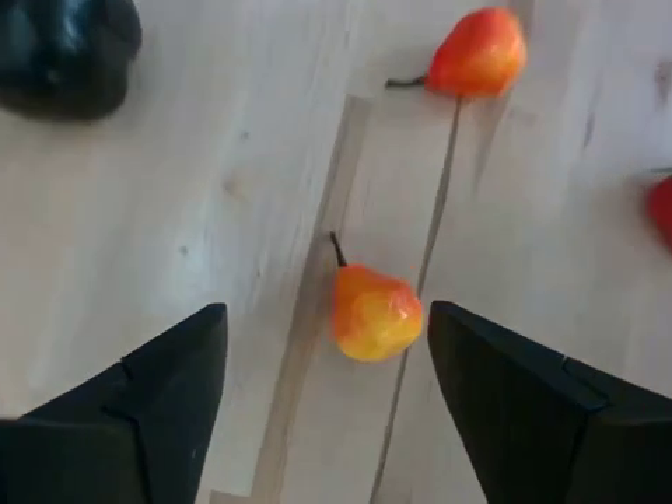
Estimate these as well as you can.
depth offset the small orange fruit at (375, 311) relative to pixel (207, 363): 6.3 cm
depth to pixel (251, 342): 16.6 cm
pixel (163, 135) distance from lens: 16.6 cm
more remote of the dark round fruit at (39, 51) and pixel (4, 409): pixel (4, 409)
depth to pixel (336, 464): 16.7 cm
